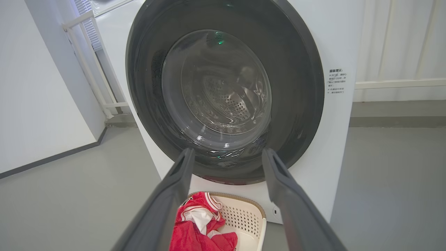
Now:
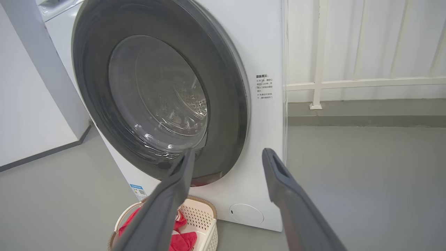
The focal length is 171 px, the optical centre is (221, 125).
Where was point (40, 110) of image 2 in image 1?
[60, 110]
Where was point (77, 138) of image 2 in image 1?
[95, 139]
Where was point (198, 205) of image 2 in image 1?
[241, 205]
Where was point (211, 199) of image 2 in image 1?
[256, 199]
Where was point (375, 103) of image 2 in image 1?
[400, 105]
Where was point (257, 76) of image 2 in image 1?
[330, 71]
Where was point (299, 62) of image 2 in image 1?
hidden
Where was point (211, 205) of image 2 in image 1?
[257, 204]
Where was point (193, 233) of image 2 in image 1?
[234, 233]
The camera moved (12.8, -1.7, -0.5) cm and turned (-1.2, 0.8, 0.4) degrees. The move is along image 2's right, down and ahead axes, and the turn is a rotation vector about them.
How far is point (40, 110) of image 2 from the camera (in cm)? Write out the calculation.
In image 1: (60, 110)
Lens distortion: too large to triangulate
Estimated depth: about 120.8 cm
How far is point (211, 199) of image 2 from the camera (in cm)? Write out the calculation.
In image 1: (256, 199)
Lens distortion: small
With the camera's turn undone = (256, 199) rotated by (1.2, -0.8, -0.4) degrees = (254, 194)
Shift in x = 254 - 211 = 43 px
Pixels from centre = 254 - 221 = 33 px
Depth = (focal length * move right - pixels from centre * move ahead) / shift = (171 * 12.8 - 33 * (-0.5)) / 43 = (2188.8 - (-16.5)) / 43 = 2205.3 / 43 = 51.3 cm
